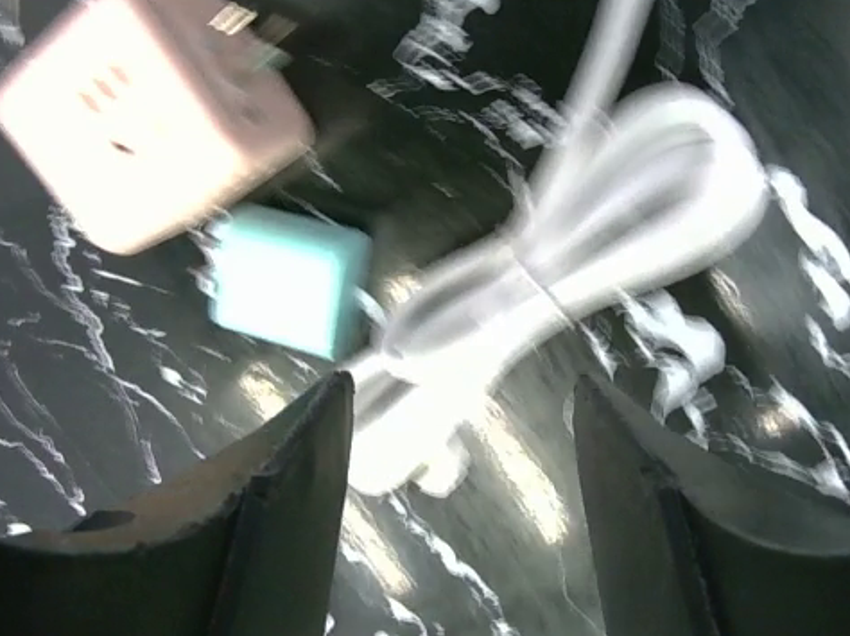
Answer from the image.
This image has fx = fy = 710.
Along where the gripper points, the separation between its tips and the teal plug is 70 millimetres.
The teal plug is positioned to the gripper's left.
